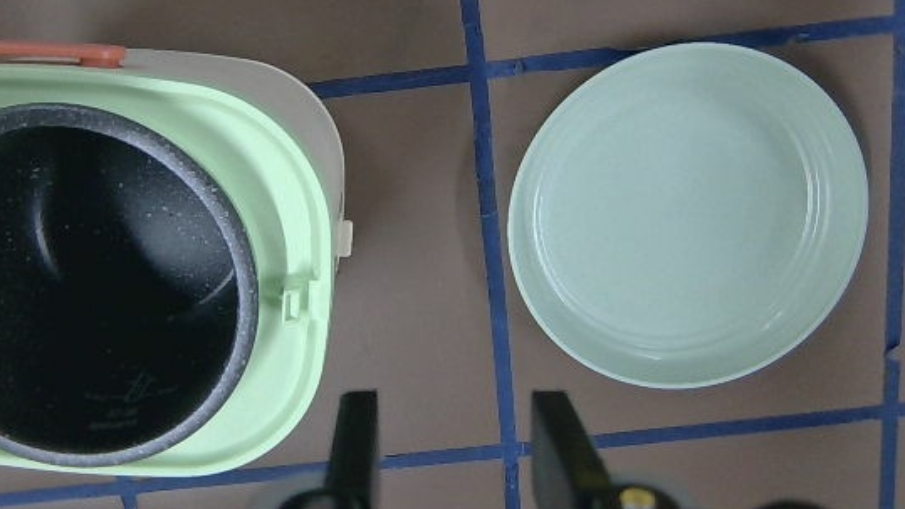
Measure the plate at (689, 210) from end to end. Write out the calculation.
Actual span ~ 20.4 cm
Edge pixels: (509, 215), (867, 215)
Span in pixels = 867 - 509 = 358 px
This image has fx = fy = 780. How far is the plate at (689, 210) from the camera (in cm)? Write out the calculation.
Depth = focal length * actual span / span in pixels = 780 * 20.4 / 358 = 44.4 cm
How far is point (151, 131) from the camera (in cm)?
27.0
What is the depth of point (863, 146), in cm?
44.8
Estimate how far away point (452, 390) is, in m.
0.48
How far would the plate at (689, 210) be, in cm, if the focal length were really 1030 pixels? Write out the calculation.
Depth = focal length * actual span / span in pixels = 1030 * 20.4 / 358 = 58.7 cm
